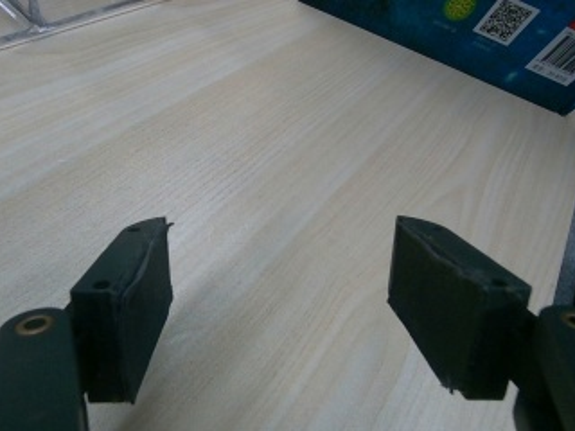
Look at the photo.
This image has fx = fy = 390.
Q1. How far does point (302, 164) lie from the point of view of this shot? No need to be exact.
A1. About 0.19 metres.

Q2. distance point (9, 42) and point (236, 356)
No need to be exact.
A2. Around 0.17 metres, point to point.

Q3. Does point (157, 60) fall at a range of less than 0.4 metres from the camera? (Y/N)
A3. Y

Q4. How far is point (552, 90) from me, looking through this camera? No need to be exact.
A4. I'd estimate 0.30 metres.

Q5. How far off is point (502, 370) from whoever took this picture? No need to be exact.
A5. 0.07 metres.

